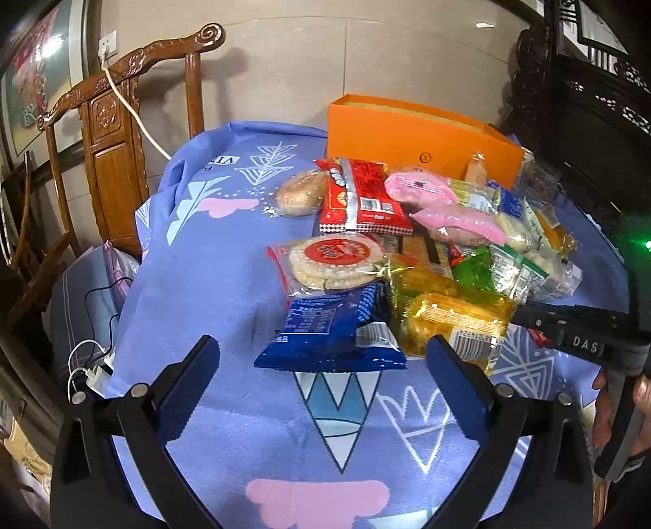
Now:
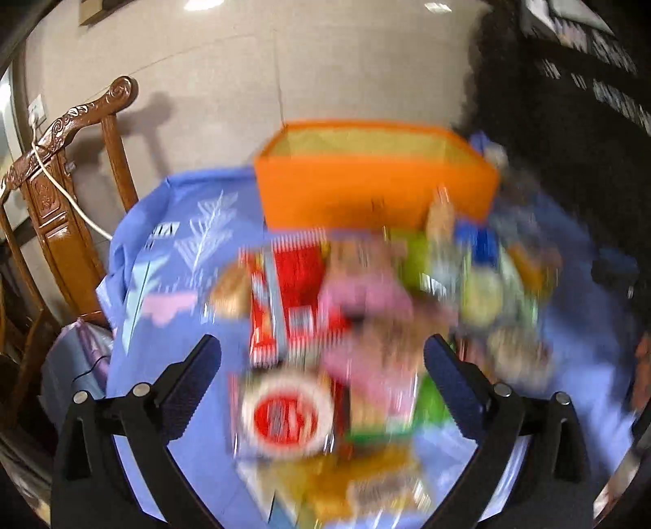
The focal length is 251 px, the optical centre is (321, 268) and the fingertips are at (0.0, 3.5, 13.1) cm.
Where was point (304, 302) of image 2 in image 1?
[373, 196]
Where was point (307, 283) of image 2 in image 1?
[374, 184]
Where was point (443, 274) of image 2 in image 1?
[478, 197]
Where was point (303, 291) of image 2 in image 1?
[371, 188]
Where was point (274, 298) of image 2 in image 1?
[349, 183]
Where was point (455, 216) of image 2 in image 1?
[488, 175]
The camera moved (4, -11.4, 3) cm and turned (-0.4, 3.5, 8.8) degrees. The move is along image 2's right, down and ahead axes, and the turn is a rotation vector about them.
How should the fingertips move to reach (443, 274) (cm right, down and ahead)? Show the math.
Same point in image 1: (478, 197)
Lens distortion: too large to triangulate
Depth by eye ≈ 22.6 cm
Right of the camera ≈ 12.0 cm
Down from the camera ≈ 0.6 cm
From the fingertips = (right, down, depth) - fingertips = (12.0, 0.6, 22.6) - (0.0, 3.5, 13.1) = (12.0, -2.9, 9.5) cm
Between the fingers? no
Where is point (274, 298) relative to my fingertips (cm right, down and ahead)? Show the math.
Same point in image 1: (349, 183)
Lens distortion: small
With the camera's turn undone = (349, 183) rotated by (0.4, -3.5, -8.8) degrees = (320, 179)
Disparity in y = 179 - 298 = -119 px
Pixels from centre = 179 - 268 = -89 px
Depth = (focal length · move down - pixels from centre · move ahead) / disparity = (251 · (-11.4) - (-89) · 3) / (-119) = (-2861.4 - (-267)) / (-119) = -2594.4 / (-119) = 21.8 cm
Right of the camera = (x - centre x) · depth / focal length = (274 - 321) · 21.8 / 251 = -4.1 cm
Down from the camera = (y - centre y) · depth / focal length = (298 - 268) · 21.8 / 251 = 2.6 cm
From the fingertips = (right, down, depth) - fingertips = (-4.1, 2.6, 21.8) - (0.0, 3.5, 13.1) = (-4.1, -0.9, 8.7) cm
Between the fingers? no
